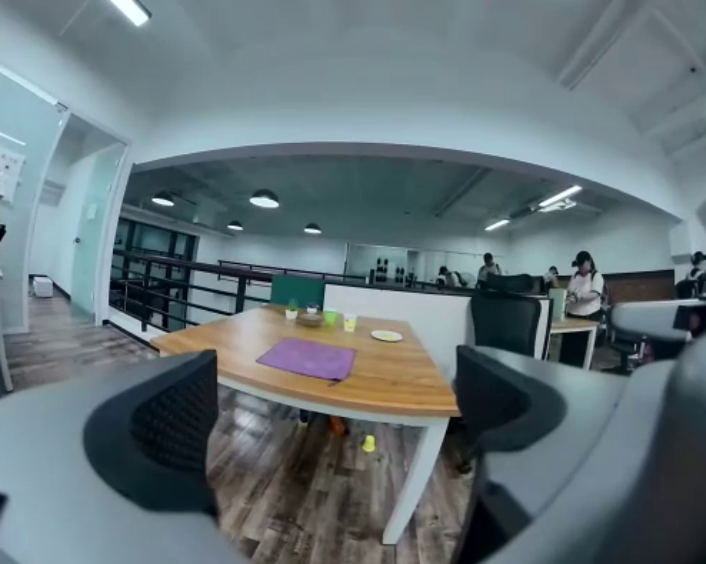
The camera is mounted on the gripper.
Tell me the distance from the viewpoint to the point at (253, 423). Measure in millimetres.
1273 mm

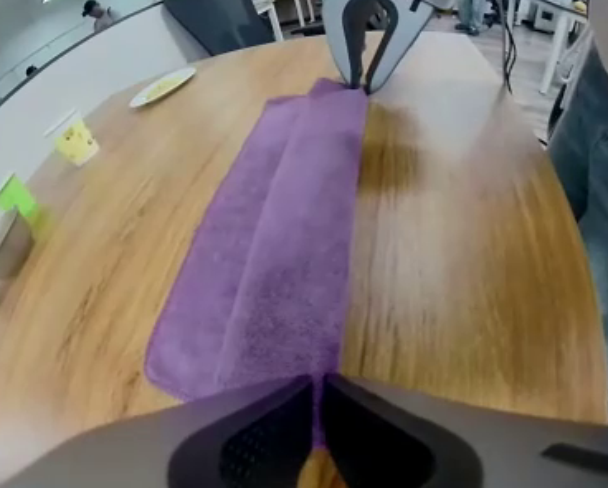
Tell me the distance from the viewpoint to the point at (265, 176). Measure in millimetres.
198 mm

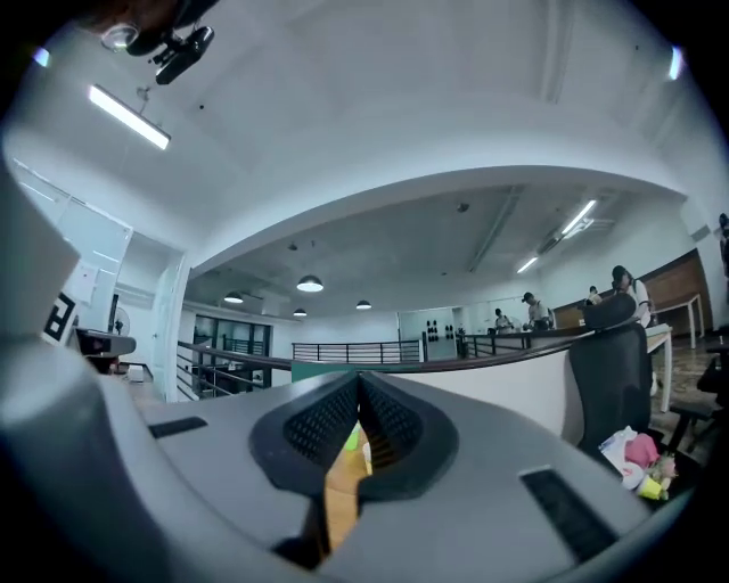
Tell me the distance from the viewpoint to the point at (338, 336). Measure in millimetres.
6053 mm

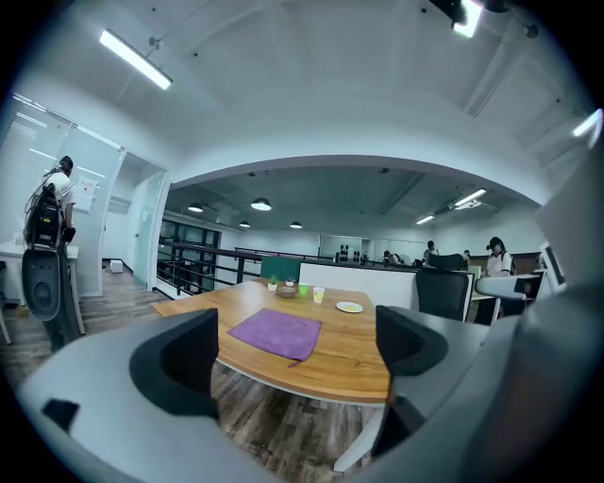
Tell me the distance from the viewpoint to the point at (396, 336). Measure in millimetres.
73 mm

